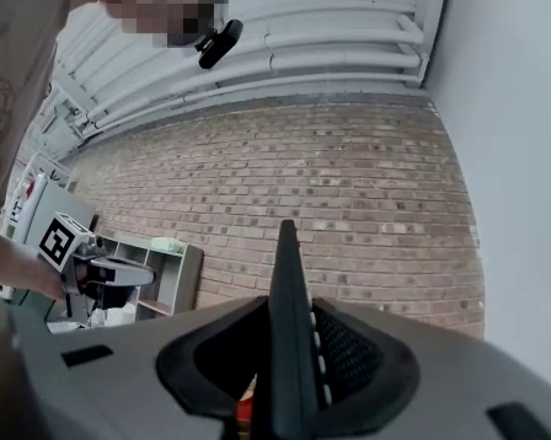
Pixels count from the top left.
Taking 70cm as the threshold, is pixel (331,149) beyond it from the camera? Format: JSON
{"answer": true}
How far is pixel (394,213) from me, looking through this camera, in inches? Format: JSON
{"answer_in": 31.0}
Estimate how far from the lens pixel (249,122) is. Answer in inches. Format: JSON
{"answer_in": 49.6}
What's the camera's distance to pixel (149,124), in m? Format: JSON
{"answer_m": 1.712}
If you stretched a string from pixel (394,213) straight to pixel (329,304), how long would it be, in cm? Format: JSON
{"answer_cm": 88.2}
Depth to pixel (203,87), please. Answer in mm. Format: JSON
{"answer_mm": 1337}
